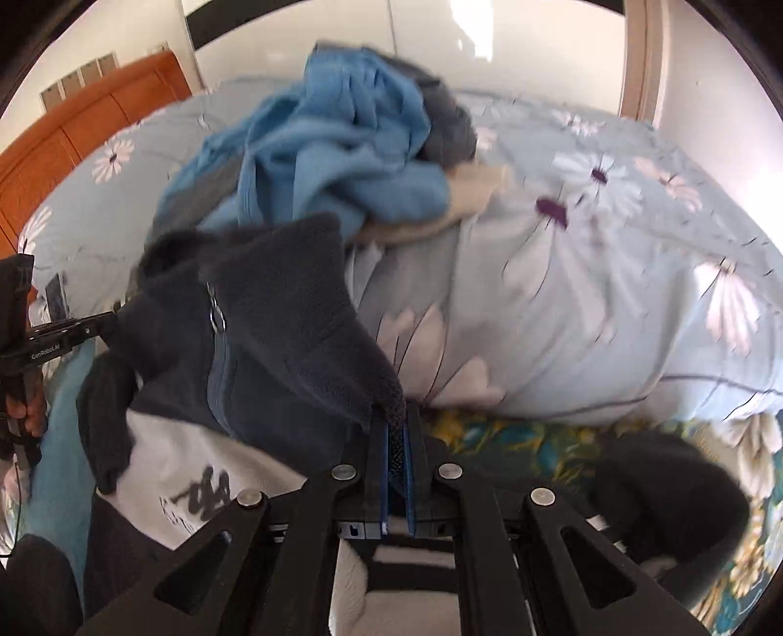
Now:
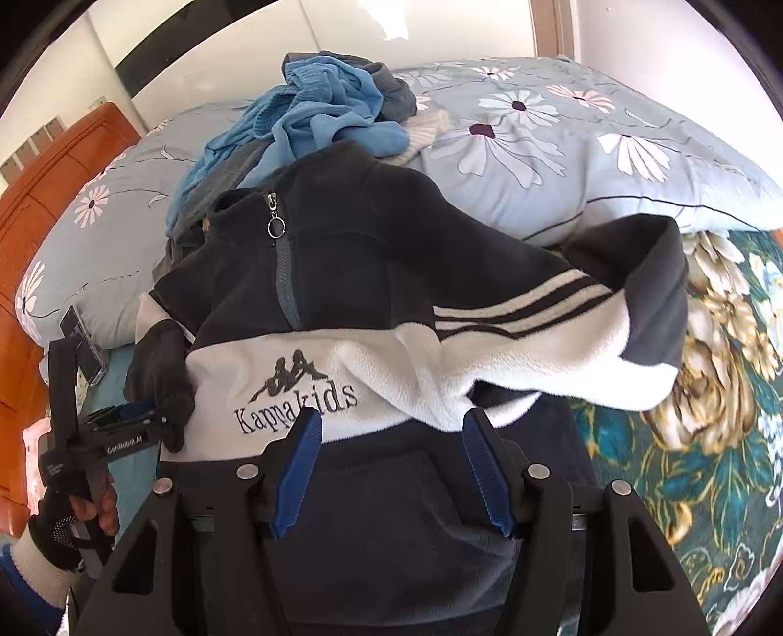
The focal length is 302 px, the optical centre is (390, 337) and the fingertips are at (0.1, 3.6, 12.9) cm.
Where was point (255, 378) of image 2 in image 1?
[184, 472]
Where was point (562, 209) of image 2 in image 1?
[622, 385]
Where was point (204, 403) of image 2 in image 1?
[137, 466]
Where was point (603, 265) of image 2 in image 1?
[632, 501]
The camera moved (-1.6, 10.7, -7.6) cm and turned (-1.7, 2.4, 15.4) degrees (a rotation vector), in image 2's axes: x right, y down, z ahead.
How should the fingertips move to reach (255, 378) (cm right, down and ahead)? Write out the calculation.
In image 1: (184, 472)
Lens distortion: too large to triangulate
Estimated depth: about 24.9 cm
Right of the camera: about -12.1 cm
Down from the camera: about 3.7 cm
From the fingertips = (right, down, depth) - fingertips = (-12.1, 3.7, 24.9) - (0.1, 3.6, 12.9) = (-12.2, 0.1, 12.0) cm
Would the fingertips close on that exact spot? no
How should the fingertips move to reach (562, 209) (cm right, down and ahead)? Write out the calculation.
In image 1: (622, 385)
Lens distortion: too large to triangulate
Estimated depth: about 23.4 cm
Right of the camera: about 16.2 cm
Down from the camera: about -12.1 cm
From the fingertips = (right, down, depth) - fingertips = (16.2, -12.1, 23.4) - (0.1, 3.6, 12.9) = (16.1, -15.7, 10.5) cm
Would the fingertips close on that exact spot? no
